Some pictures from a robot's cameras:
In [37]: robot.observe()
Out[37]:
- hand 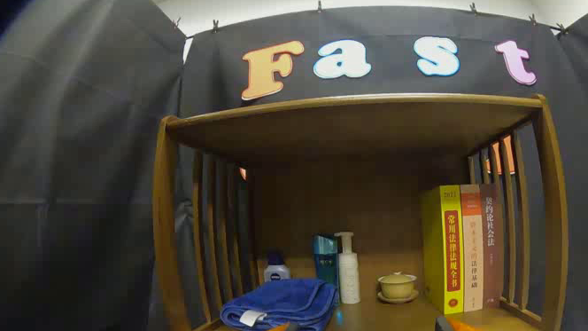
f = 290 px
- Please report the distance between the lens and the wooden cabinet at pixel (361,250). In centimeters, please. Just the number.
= 63.0
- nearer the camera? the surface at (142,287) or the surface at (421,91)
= surface at (142,287)
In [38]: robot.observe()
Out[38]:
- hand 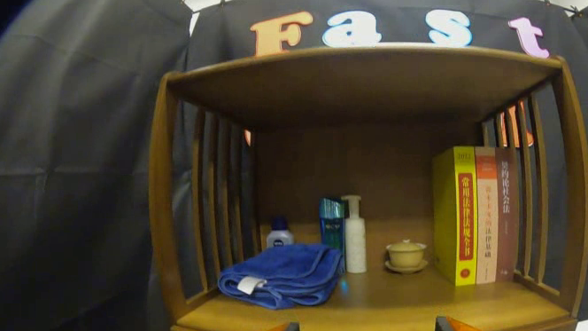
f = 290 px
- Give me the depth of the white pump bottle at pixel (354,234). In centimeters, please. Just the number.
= 56.9
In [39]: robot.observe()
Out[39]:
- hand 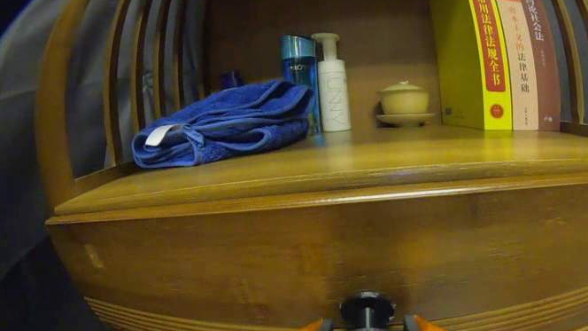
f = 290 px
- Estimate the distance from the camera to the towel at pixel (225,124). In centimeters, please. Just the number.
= 24.4
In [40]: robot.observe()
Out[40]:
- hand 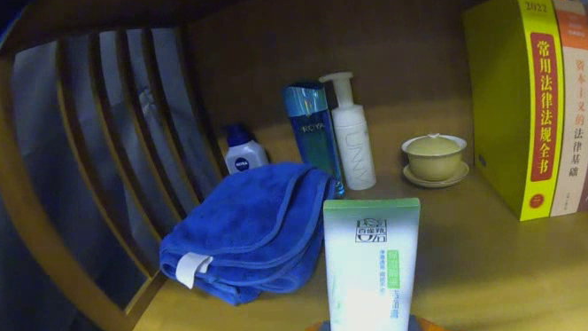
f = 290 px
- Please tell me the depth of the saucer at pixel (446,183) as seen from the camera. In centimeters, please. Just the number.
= 32.0
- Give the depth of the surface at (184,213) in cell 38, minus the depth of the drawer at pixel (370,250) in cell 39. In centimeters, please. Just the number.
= 93.5
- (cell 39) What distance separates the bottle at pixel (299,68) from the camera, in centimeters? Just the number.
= 41.2
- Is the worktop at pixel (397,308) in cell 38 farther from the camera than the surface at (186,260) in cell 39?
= yes
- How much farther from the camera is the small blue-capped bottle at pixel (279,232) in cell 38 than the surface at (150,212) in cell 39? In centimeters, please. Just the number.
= 46.8
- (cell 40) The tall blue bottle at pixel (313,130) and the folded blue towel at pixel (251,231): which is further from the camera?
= tall blue bottle
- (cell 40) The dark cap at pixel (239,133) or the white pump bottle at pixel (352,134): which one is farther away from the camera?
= dark cap
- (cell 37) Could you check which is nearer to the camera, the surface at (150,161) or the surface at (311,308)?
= surface at (311,308)
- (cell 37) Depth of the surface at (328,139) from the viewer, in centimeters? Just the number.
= 53.2
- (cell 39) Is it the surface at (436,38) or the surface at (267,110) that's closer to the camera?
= surface at (267,110)
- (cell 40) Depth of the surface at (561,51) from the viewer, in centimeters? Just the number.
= 15.4
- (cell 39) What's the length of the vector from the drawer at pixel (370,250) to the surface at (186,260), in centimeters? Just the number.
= 9.9
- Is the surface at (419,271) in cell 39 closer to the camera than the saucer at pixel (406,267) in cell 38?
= yes
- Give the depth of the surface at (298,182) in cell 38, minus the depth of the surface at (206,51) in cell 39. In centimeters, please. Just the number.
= 17.2
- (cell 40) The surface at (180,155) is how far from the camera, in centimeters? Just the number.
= 39.3
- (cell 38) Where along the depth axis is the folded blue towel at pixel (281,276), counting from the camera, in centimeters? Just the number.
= 40.7
